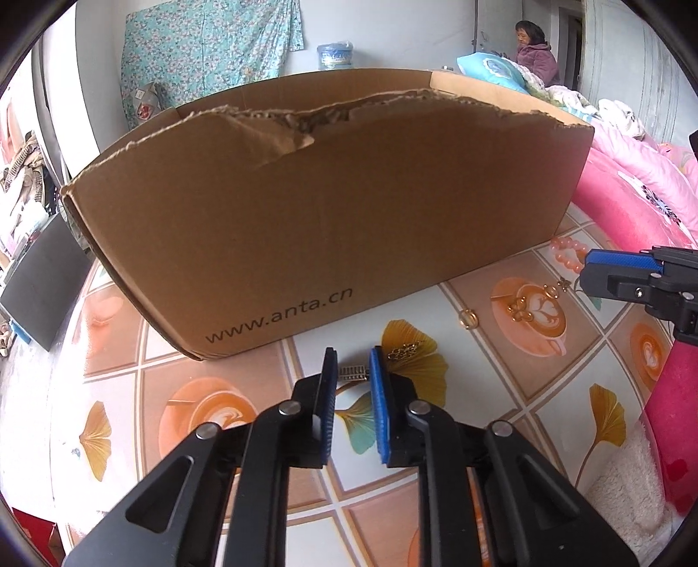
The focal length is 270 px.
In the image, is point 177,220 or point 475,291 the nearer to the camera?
point 177,220

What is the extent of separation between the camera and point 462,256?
0.486 feet

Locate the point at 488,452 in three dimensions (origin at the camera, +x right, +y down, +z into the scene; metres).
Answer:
(0.041, 0.047, 0.061)

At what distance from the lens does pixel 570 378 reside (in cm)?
11.1

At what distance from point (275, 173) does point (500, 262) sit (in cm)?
16.6

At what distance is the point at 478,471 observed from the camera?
0.199ft

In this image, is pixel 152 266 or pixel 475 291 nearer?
pixel 152 266

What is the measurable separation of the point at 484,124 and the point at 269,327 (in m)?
0.134

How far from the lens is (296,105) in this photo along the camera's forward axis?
226 millimetres

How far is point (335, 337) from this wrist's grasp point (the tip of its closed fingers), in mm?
17

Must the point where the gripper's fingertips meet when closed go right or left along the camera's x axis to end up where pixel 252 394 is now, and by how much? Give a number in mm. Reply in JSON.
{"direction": "left", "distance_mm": 48}

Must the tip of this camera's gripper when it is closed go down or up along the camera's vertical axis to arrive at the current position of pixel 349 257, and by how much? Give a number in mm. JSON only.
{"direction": "up", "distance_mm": 51}

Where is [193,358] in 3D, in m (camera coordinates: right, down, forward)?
(-0.083, 0.034, 0.124)

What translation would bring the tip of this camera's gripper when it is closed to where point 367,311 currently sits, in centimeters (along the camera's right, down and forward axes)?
(1.0, -2.5, 1.9)

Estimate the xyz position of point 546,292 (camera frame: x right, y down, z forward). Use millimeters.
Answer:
(138, -1, 151)

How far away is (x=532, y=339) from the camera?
13.0 cm

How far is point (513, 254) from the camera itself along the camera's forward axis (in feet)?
0.578

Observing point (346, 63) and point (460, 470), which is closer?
point (460, 470)

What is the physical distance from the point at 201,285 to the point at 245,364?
0.056 meters

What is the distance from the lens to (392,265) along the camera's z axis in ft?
0.423

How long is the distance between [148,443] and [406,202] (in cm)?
17.6

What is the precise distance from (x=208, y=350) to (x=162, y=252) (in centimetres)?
6.5

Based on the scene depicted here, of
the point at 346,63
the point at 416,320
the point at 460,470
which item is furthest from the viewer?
the point at 346,63

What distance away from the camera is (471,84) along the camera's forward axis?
0.195 metres

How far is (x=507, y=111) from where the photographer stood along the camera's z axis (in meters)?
0.080

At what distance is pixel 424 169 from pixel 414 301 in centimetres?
8.1

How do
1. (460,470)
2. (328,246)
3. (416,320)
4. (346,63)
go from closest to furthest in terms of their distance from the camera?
(460,470)
(328,246)
(416,320)
(346,63)
